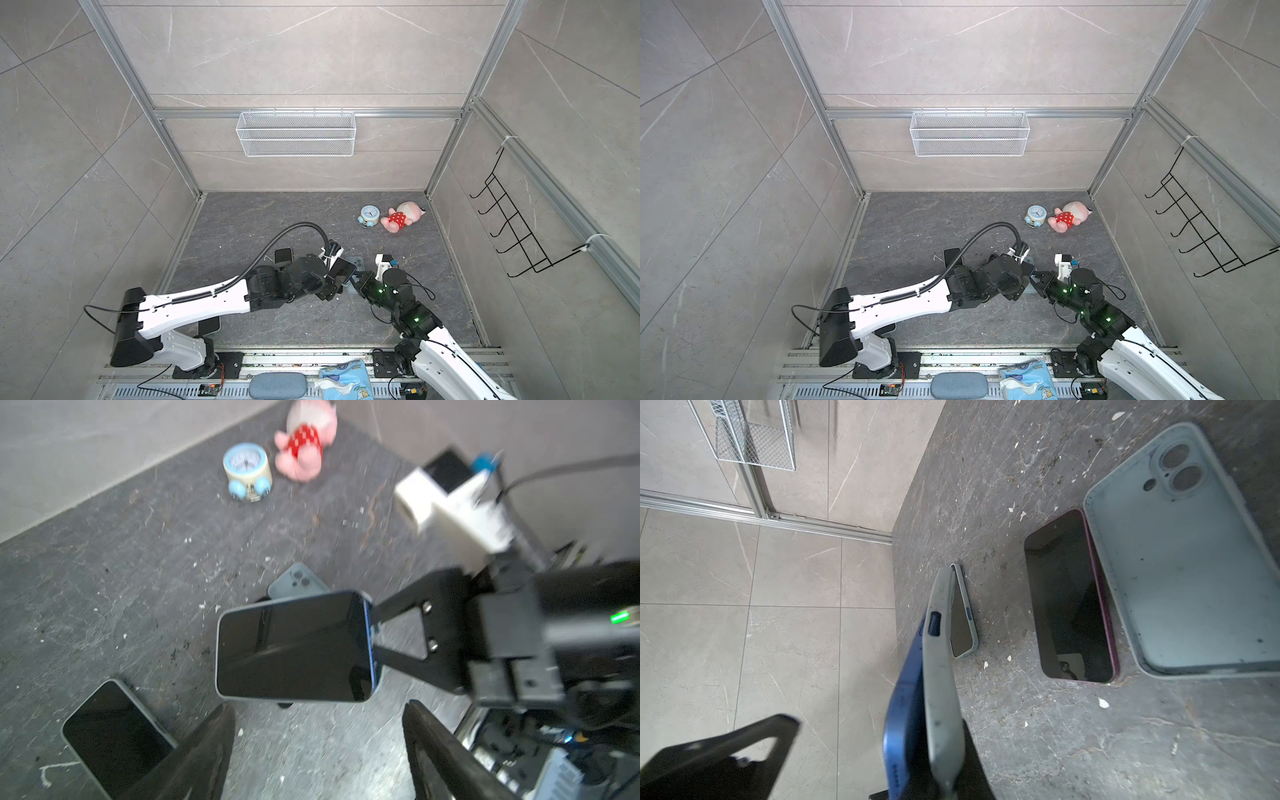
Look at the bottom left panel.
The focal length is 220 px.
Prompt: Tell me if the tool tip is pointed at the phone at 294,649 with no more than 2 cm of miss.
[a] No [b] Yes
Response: [a] No

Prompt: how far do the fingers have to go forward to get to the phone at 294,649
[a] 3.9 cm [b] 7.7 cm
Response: [b] 7.7 cm

